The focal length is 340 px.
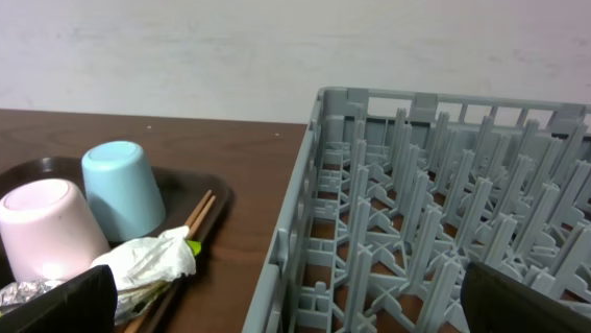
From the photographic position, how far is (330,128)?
19.23 inches

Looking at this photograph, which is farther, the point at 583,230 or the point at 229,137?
the point at 229,137

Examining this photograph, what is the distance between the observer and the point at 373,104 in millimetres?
493

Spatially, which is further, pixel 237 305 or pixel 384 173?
pixel 384 173

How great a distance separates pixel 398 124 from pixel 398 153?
3.8 cm

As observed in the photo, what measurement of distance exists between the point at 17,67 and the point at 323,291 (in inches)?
27.52

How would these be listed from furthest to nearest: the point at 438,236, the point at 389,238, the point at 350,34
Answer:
the point at 350,34, the point at 438,236, the point at 389,238

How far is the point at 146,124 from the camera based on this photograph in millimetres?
599

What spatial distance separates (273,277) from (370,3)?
1.532 feet

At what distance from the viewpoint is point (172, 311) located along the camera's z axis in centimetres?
27.6

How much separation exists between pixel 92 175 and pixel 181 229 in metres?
0.10

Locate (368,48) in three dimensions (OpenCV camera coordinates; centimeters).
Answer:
(11.7, -18.8, 54.2)

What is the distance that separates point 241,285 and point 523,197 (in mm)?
325

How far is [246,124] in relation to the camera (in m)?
0.61

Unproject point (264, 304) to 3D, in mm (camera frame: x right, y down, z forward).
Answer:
(-16, 68, 167)

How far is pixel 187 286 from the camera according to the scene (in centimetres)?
29.8

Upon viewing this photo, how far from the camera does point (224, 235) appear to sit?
0.36 metres

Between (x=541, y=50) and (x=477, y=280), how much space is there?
0.58 metres

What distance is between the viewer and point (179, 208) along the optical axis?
1.273 feet

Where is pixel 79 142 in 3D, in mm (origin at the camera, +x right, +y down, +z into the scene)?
(-346, -39, 534)

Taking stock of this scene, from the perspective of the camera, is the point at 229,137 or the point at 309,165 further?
the point at 229,137

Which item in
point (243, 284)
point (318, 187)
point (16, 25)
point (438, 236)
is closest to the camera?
point (243, 284)

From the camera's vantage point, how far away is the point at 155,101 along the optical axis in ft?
2.04
